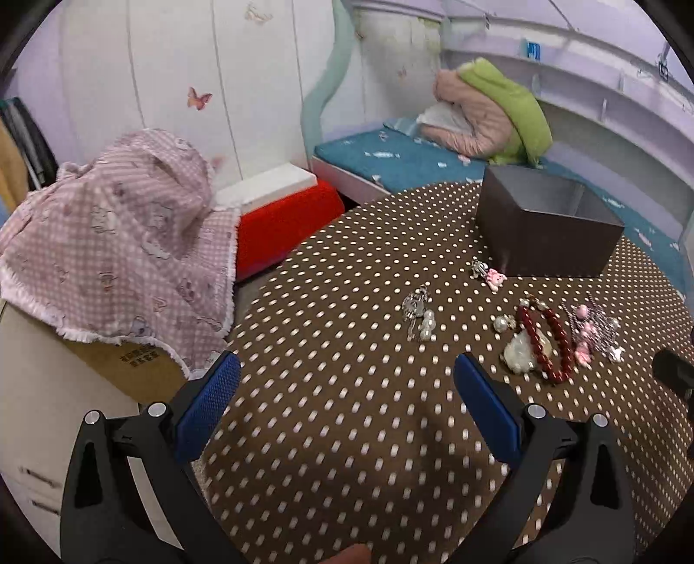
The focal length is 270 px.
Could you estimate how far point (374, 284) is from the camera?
215 mm

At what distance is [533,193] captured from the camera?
0.635ft

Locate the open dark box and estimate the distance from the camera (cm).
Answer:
(544, 223), 16.4 cm

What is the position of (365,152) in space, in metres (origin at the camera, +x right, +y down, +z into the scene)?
(0.091, -0.631, 1.216)

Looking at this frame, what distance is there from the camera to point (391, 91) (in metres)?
1.367

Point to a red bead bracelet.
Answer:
(548, 343)

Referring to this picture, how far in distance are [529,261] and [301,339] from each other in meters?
0.200

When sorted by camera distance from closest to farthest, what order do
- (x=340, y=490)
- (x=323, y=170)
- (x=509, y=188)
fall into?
(x=340, y=490) < (x=509, y=188) < (x=323, y=170)

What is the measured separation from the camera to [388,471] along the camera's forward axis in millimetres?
115

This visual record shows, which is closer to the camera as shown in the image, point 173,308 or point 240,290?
point 173,308

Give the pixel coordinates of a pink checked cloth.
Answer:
(116, 250)

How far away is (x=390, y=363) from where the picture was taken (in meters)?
0.164

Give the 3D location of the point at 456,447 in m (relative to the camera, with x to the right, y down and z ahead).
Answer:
(0.061, 0.095, 0.119)

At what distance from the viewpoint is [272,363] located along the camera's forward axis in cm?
17.0

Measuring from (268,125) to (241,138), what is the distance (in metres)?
0.153

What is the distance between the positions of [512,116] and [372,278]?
1285 millimetres

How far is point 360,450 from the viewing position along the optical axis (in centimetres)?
12.6

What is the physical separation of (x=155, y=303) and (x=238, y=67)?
1.110 meters

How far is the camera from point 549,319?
16.6 cm

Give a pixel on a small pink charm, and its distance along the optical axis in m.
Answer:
(492, 276), 0.201 m

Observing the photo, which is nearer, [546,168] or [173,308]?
[173,308]
